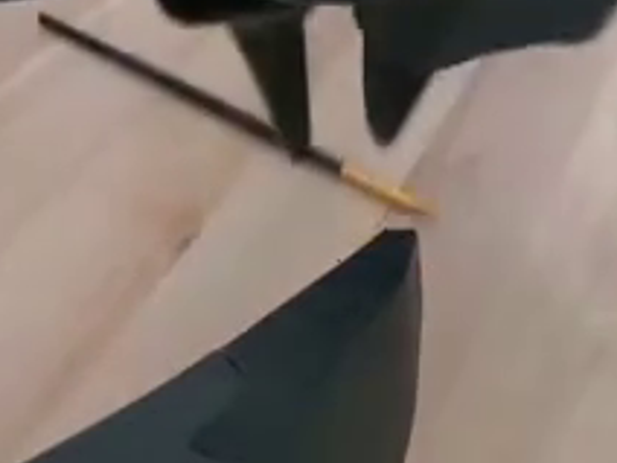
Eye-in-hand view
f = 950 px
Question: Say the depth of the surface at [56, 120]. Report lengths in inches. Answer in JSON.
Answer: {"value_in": 13.1}

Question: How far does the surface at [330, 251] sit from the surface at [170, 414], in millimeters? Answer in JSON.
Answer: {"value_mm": 224}

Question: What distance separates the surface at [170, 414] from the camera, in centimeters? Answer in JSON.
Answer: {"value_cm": 6.9}

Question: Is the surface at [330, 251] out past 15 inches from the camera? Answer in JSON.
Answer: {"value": false}

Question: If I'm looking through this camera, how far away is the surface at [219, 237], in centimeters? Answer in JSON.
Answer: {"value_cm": 29.8}

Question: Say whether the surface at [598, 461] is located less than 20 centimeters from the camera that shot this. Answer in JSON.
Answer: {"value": false}

